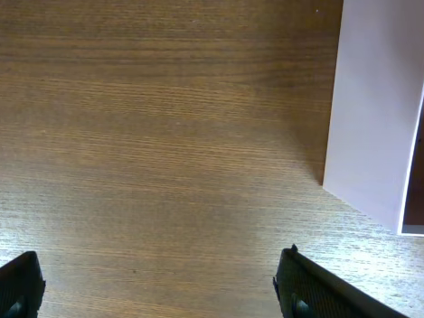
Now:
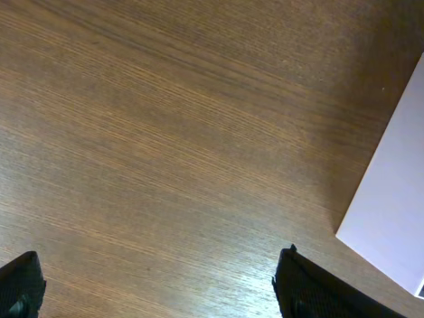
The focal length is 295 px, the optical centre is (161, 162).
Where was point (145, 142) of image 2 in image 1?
[85, 148]
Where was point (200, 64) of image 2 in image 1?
[110, 55]
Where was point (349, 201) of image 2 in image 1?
[324, 145]
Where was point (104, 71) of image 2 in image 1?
[24, 93]
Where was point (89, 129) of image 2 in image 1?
[31, 152]
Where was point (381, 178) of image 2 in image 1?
[344, 109]
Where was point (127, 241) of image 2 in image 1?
[104, 249]
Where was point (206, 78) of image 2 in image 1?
[121, 66]
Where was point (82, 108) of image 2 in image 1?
[18, 134]
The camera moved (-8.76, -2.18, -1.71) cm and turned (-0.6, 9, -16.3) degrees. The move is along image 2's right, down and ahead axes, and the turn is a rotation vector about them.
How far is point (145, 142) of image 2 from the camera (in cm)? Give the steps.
Match in image 1: (85, 148)
Lens distortion: small
Corrected for the turn = (85, 148) rotated by (0.6, -9, 16.3) degrees = (42, 115)
Disparity in x = 42 − 145 = -103 px
Pixels from centre = 42 − 161 = -119 px
Depth = (focal length × move right − pixels from centre × move ahead) ÷ disparity = (295 × (-8.76) − (-119) × (-1.71)) ÷ (-103) = (-2584.2 − 203.49) ÷ (-103) = -2787.69 ÷ (-103) = 27.1 cm
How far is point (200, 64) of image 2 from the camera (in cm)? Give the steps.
Match in image 1: (110, 55)
Lens distortion: small
Corrected for the turn = (110, 55) rotated by (0.6, -9, 16.3) degrees = (95, 31)
Disparity in x = 95 − 200 = -105 px
Pixels from centre = 95 − 161 = -66 px
Depth = (focal length × move right − pixels from centre × move ahead) ÷ disparity = (295 × (-8.76) − (-66) × (-1.71)) ÷ (-105) = (-2584.2 − 112.86) ÷ (-105) = -2697.06 ÷ (-105) = 25.7 cm
